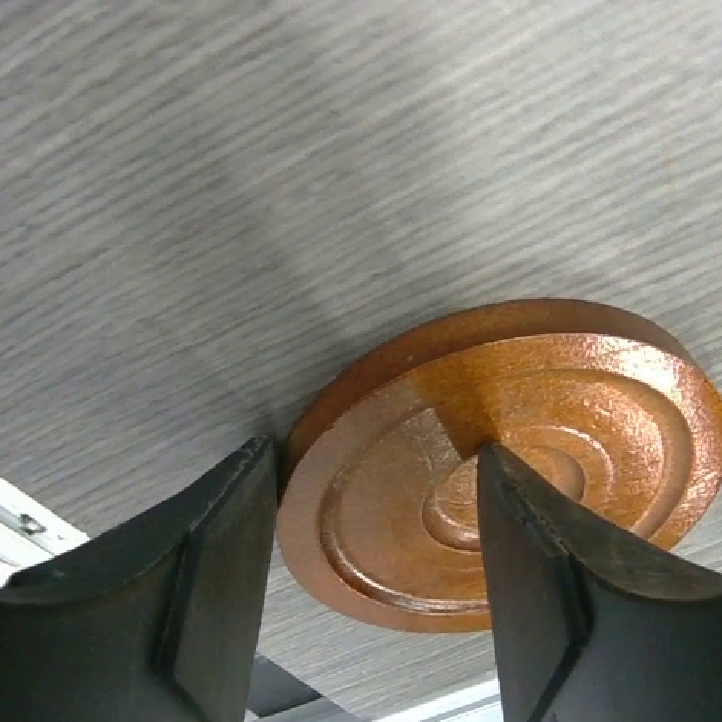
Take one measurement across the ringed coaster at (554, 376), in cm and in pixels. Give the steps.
Physical size ≈ 10.5 cm
Edges: (283, 553), (699, 368)
Size in pixels = sqrt((699 - 283)^2 + (553 - 368)^2) = 455 px
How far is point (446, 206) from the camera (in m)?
0.117
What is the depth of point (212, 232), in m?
0.114
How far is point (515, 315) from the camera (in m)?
0.131
